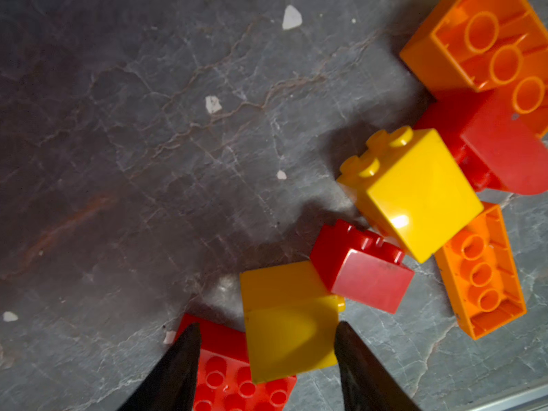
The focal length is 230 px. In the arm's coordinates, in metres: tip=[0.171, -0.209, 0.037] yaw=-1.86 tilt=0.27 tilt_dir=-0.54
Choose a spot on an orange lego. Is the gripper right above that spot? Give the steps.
Orange lego: at (473, 259)
Where the gripper would land: (264, 337)
Gap right in the image ≈ 0.108 m
Gap up in the image ≈ 0.020 m
Image right, in the arm's axes = (cos(yaw), sin(yaw)) = (cos(-1.86), sin(-1.86)) = (-0.285, -0.958)
Image up, in the arm's axes = (-sin(yaw), cos(yaw)) = (0.958, -0.285)
Move = gap right × image right + gap up × image up = 0.108 × (-0.285, -0.958) + 0.020 × (0.958, -0.285) = (-0.012, -0.109) m
Target = tip + move = (0.171, -0.209) + (-0.012, -0.109) = (0.159, -0.318) m
Length of the move = √((-0.012)² + (-0.109)²) = 0.110 m
Lined up (within 0.02 m)? 0.110 ≥ 0.02, so no
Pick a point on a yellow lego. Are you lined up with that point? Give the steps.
Yellow lego: at (291, 307)
Where the gripper would land: (264, 337)
Gap right in the image ≈ 0.011 m
Gap up in the image ≈ 0.013 m
Image right, in the arm's axes = (cos(yaw), sin(yaw)) = (cos(-1.86), sin(-1.86)) = (-0.285, -0.958)
Image up, in the arm's axes = (-sin(yaw), cos(yaw)) = (0.958, -0.285)
Move = gap right × image right + gap up × image up = 0.011 × (-0.285, -0.958) + 0.013 × (0.958, -0.285) = (0.009, -0.014) m
Target = tip + move = (0.171, -0.209) + (0.009, -0.014) = (0.180, -0.223) m
Length of the move = √(0.009² + (-0.014)²) = 0.017 m
Lined up (within 0.02 m)? 0.017 < 0.02, so yes
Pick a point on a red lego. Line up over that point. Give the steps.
Red lego: at (357, 263)
Where the gripper would land: (264, 337)
Gap right in the image ≈ 0.038 m
Gap up in the image ≈ 0.028 m
Image right, in the arm's axes = (cos(yaw), sin(yaw)) = (cos(-1.86), sin(-1.86)) = (-0.285, -0.958)
Image up, in the arm's axes = (-sin(yaw), cos(yaw)) = (0.958, -0.285)
Move = gap right × image right + gap up × image up = 0.038 × (-0.285, -0.958) + 0.028 × (0.958, -0.285) = (0.016, -0.044) m
Target = tip + move = (0.171, -0.209) + (0.016, -0.044) = (0.187, -0.253) m
Length of the move = √(0.016² + (-0.044)²) = 0.047 m
Already lined up (within 0.02 m)? 0.047 ≥ 0.02, so no
